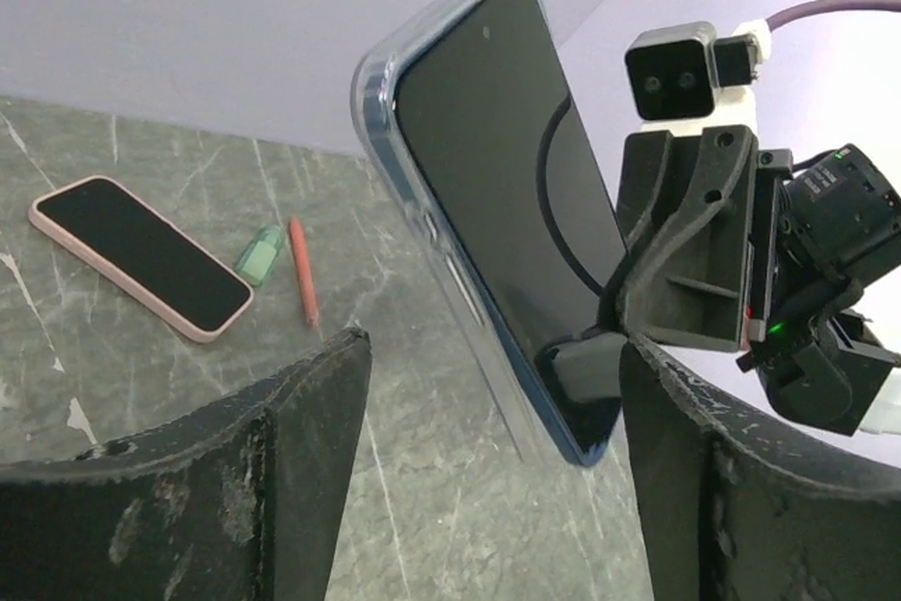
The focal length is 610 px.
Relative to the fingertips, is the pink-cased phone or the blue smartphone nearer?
The blue smartphone.
